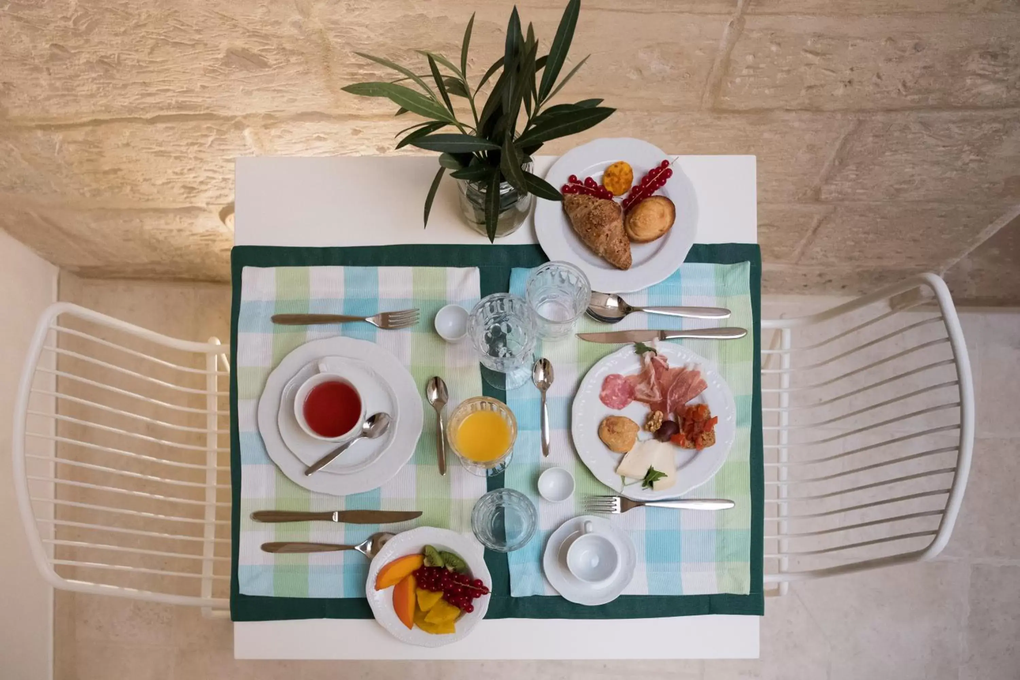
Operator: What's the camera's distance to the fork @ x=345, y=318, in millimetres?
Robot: Approximately 1132 millimetres.
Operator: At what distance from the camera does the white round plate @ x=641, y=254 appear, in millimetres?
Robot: Close to 1142 millimetres.
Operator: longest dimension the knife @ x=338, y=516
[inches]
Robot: Approximately 8.5 inches.
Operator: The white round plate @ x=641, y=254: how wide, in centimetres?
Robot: Roughly 21.4 centimetres.
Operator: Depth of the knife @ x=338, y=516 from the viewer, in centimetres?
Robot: Somewhere near 111.0 centimetres.
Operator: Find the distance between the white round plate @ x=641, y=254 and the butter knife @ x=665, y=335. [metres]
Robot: That's roughly 0.112 metres.
